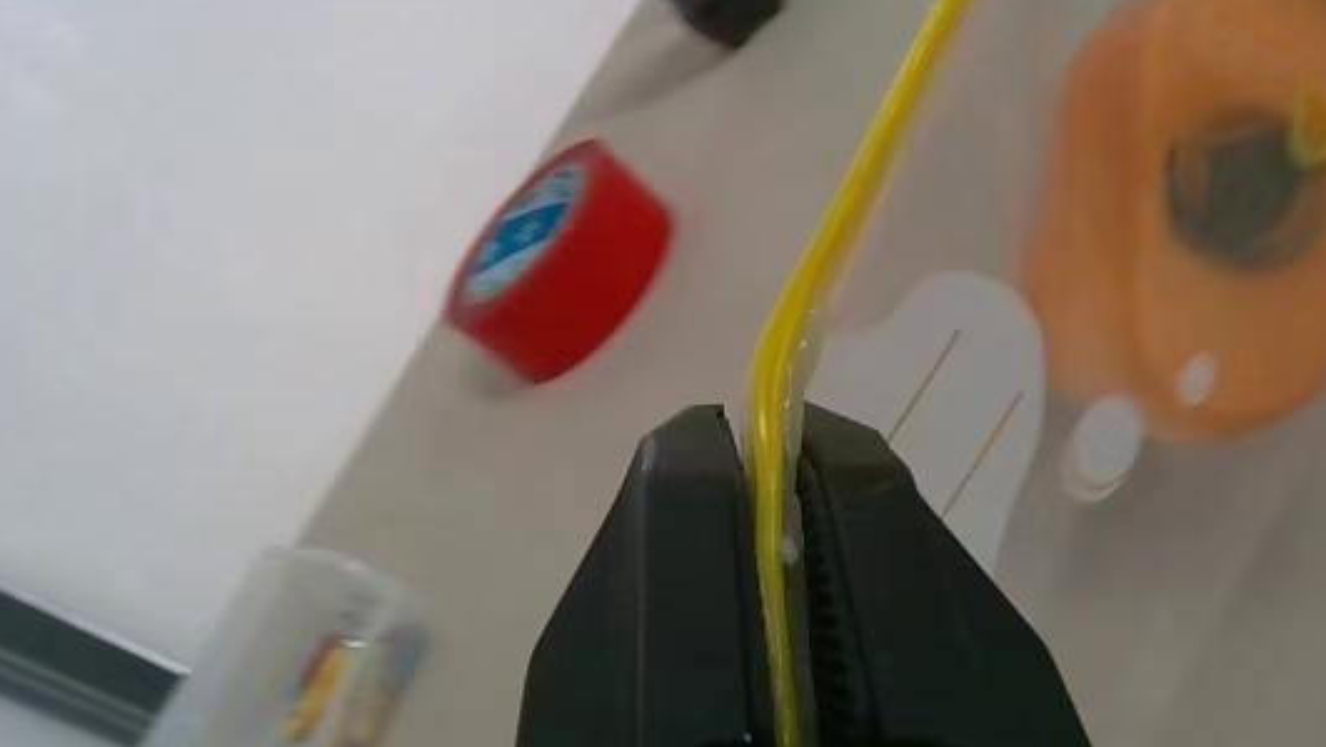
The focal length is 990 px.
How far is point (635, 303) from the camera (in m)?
0.417
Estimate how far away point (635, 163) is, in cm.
52.3
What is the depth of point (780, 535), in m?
0.075
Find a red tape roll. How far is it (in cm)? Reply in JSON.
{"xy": [568, 256], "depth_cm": 40.3}
